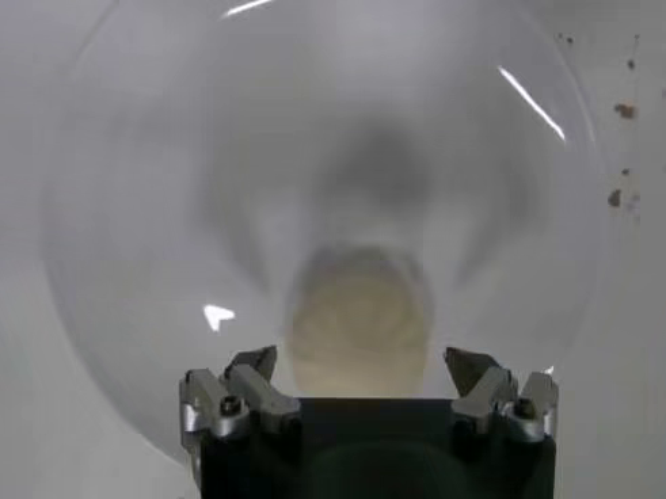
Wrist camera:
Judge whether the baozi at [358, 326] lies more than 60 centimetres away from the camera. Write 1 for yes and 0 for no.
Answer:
0
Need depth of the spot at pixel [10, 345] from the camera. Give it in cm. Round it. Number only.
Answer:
26
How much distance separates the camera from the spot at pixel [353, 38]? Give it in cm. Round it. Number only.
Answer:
25
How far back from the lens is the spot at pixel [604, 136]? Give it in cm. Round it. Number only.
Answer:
28
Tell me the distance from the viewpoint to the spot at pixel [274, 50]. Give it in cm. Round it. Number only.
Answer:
25
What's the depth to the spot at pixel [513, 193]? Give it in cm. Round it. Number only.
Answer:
27
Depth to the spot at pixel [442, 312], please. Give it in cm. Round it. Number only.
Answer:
28
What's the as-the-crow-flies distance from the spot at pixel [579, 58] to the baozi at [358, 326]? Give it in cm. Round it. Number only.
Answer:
22
